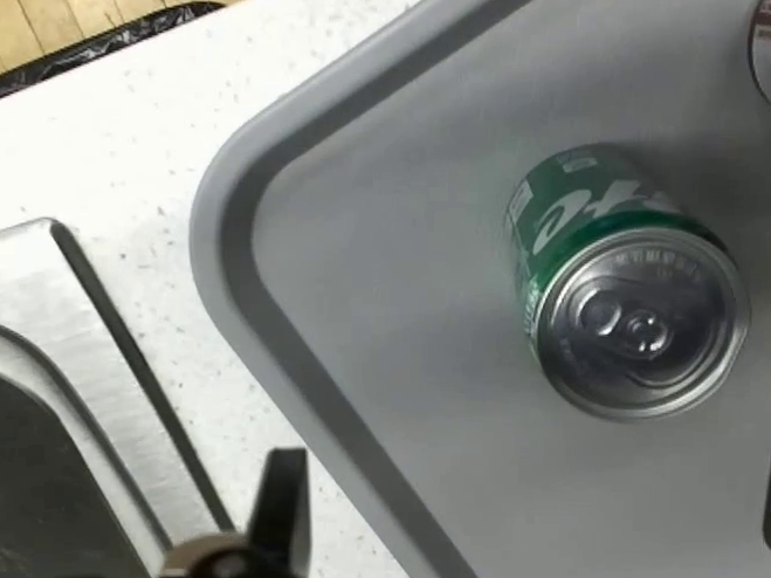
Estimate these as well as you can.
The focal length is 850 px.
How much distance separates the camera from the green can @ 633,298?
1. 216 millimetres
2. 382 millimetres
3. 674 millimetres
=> 1. 216 millimetres
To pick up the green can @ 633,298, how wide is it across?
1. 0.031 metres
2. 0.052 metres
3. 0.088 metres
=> 2. 0.052 metres
